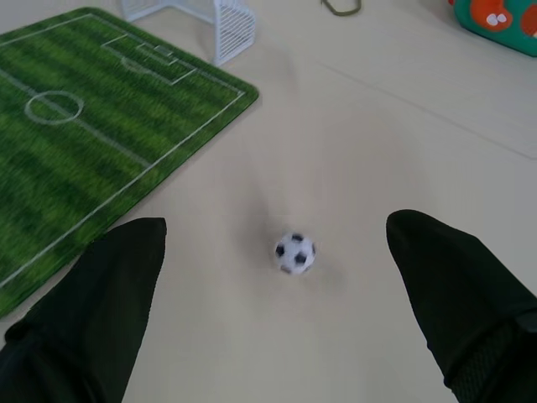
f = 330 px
The span of the ball from edge to edge is 22 millimetres.
The depth of the ball is 176 millimetres.
